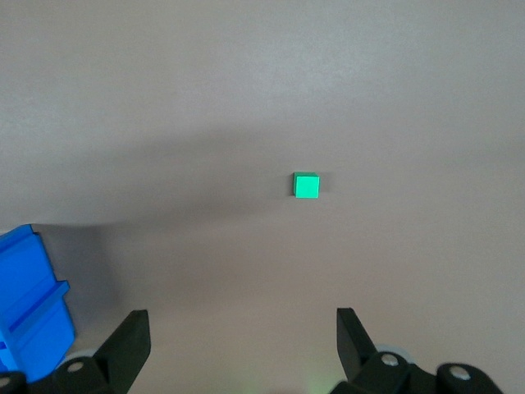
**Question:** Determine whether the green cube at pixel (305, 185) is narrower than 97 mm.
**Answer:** Yes

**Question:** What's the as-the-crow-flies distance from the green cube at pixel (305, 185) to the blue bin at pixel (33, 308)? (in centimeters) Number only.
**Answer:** 47.1

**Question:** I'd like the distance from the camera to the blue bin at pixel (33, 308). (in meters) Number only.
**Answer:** 0.496

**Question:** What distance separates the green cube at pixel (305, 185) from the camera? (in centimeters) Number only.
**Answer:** 49.6

